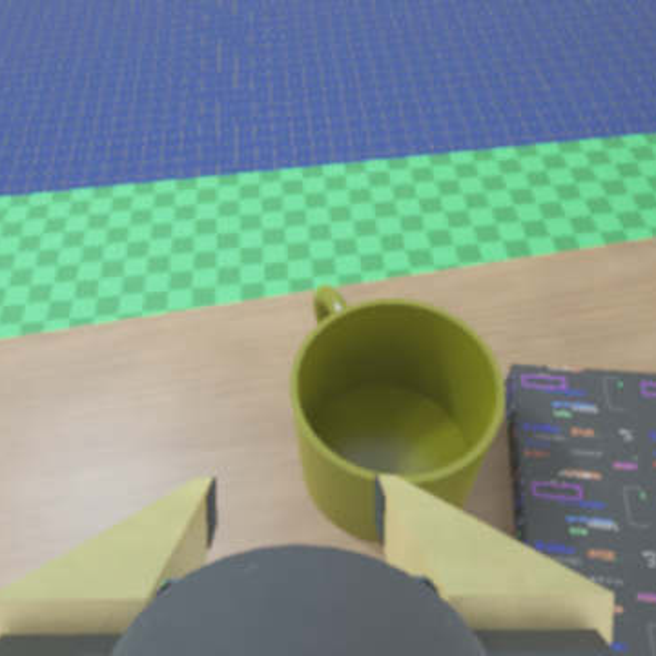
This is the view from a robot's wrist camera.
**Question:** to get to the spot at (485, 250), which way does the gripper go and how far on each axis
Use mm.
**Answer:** Right by 126 mm, up by 66 mm and forward by 253 mm

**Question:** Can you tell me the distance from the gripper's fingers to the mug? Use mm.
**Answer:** Roughly 185 mm

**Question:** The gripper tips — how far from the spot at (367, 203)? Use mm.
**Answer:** Roughly 311 mm

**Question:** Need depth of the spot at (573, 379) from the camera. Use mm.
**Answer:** Roughly 327 mm

